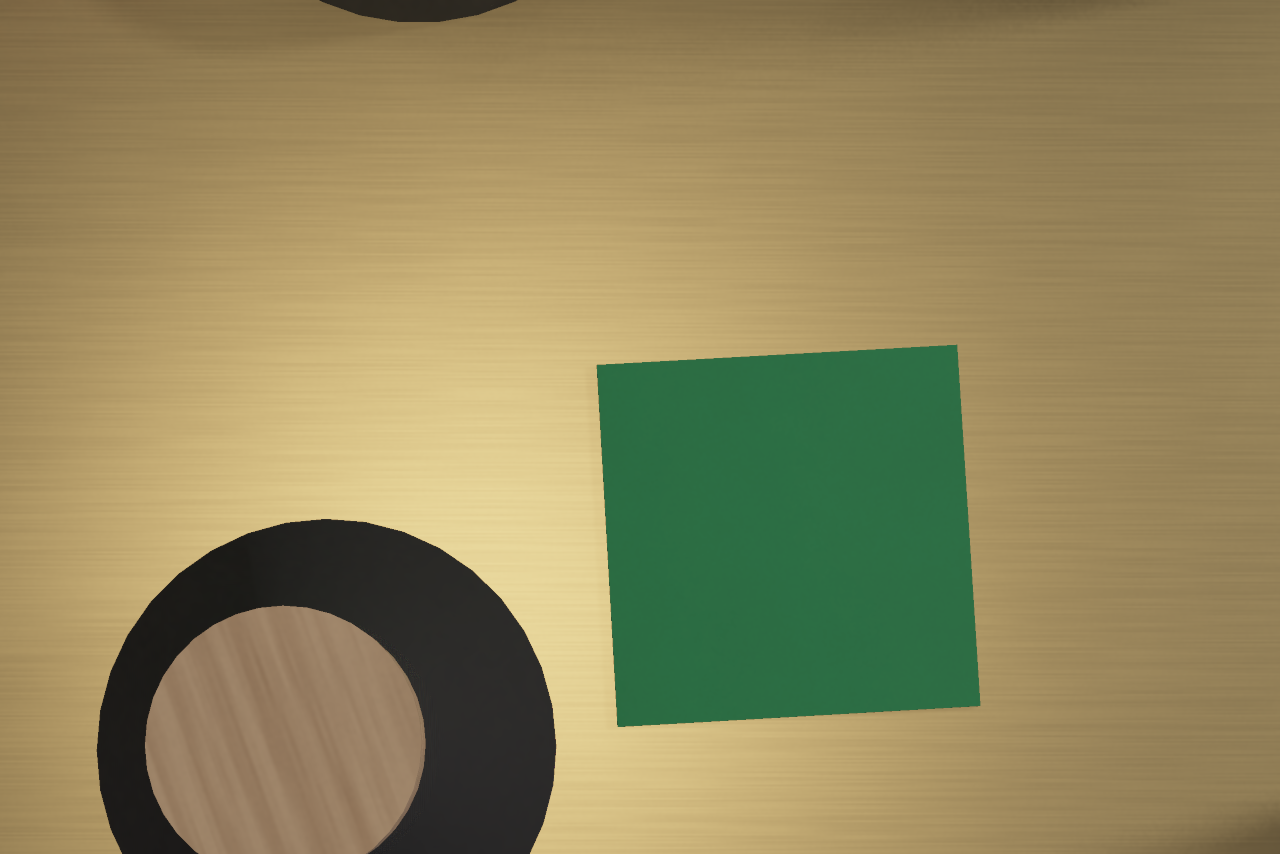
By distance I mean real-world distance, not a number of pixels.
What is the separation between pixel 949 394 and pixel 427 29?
0.105m

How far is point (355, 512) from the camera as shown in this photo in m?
0.691

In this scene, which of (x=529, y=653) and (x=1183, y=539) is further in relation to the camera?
(x=1183, y=539)

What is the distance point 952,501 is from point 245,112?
0.133 metres

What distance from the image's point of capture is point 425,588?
0.536 meters

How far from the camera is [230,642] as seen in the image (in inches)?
18.04

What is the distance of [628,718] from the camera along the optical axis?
68.7 centimetres

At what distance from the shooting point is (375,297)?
2.276 ft

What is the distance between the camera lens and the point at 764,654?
2.259 ft

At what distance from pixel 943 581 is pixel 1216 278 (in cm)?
6.8

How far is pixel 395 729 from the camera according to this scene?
18.03 inches

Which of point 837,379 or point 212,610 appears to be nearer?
point 212,610

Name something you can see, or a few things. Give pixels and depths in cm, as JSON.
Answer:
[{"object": "bottle", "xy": [326, 705], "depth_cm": 45.8}]

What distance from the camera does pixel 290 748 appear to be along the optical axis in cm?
45.8

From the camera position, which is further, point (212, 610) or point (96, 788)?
point (96, 788)

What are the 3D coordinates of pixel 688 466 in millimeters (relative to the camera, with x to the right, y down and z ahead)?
(8, 6, 691)

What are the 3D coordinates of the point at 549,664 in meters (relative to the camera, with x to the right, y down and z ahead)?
(-0.015, 0.039, 0.690)
